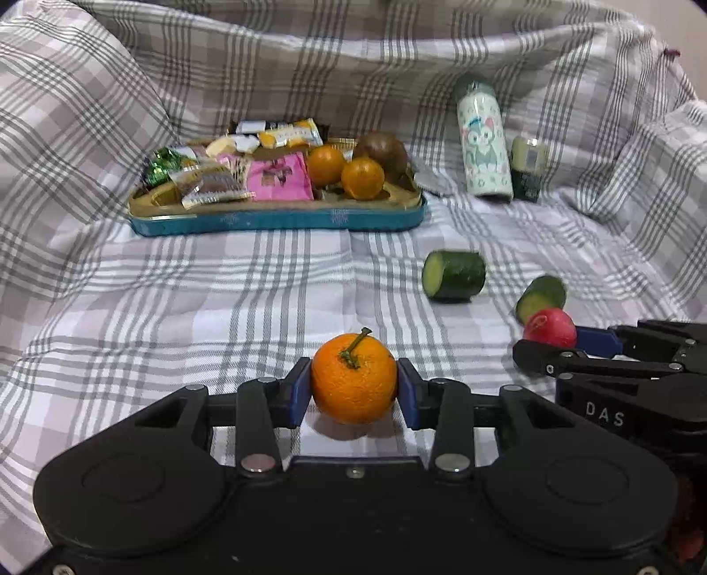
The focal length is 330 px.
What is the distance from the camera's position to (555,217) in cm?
37.7

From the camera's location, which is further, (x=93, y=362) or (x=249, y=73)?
(x=249, y=73)

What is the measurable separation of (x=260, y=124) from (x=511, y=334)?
0.399 metres

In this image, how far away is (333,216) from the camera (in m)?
0.284

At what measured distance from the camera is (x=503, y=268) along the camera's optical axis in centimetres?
28.1

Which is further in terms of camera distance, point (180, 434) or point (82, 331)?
point (82, 331)

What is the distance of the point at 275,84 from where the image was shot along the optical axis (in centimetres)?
38.0

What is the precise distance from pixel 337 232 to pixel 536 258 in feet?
0.675

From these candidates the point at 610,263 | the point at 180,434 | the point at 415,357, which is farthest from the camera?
the point at 610,263

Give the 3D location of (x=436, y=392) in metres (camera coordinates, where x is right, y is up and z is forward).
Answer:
(0.026, -0.034, 0.102)

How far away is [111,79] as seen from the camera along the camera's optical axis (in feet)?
0.842

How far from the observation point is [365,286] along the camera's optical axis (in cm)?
23.9

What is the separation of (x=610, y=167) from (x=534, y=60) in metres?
0.208

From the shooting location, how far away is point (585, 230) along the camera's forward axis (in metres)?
0.361

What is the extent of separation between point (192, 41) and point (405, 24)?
0.285 meters

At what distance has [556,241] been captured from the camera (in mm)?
340

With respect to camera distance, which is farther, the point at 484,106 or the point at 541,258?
the point at 484,106

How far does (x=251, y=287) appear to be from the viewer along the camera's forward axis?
0.229 m

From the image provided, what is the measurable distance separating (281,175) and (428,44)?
11.02 inches

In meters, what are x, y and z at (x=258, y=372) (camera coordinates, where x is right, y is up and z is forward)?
(-0.055, -0.047, 0.174)

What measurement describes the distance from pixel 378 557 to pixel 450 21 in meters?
0.528

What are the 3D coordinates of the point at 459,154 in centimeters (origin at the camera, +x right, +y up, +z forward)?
(15.6, 20.1, 45.2)

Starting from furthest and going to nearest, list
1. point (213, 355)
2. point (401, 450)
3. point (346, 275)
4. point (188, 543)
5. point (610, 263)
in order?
point (610, 263)
point (346, 275)
point (213, 355)
point (401, 450)
point (188, 543)
